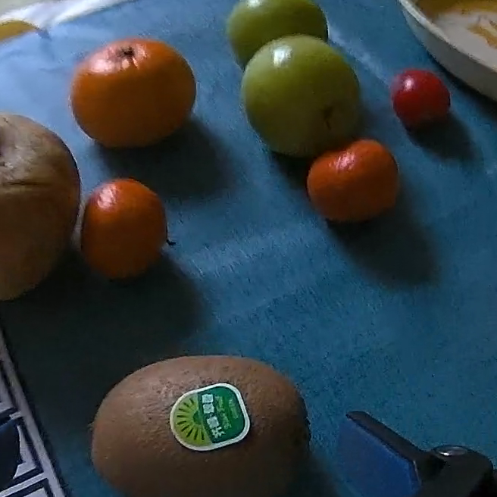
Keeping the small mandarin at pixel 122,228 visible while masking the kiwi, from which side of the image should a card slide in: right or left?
right
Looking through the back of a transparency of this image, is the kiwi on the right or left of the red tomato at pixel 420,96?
right
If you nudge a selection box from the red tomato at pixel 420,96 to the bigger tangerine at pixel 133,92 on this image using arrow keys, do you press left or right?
left
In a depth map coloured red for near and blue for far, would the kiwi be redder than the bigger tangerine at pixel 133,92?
yes
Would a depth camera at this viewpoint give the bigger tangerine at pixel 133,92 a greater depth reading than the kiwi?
yes
